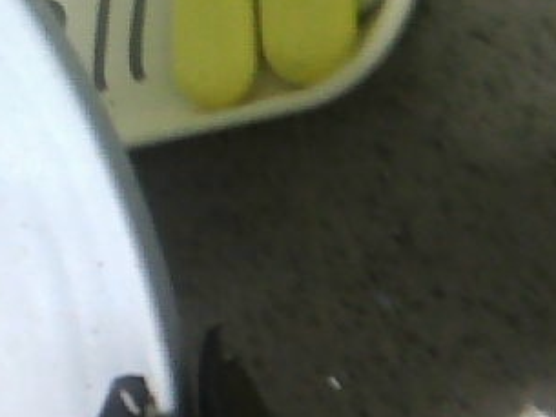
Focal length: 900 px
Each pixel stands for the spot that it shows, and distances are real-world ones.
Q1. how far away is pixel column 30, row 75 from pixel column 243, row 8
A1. roughly 3.6 inches

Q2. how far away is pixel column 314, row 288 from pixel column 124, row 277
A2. roughly 4.1 inches

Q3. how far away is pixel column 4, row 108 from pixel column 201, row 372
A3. roughly 1.9 inches

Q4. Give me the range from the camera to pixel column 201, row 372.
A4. I'd say 4.5 inches.

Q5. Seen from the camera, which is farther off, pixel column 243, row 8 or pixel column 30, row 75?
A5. The farther one is pixel column 243, row 8.

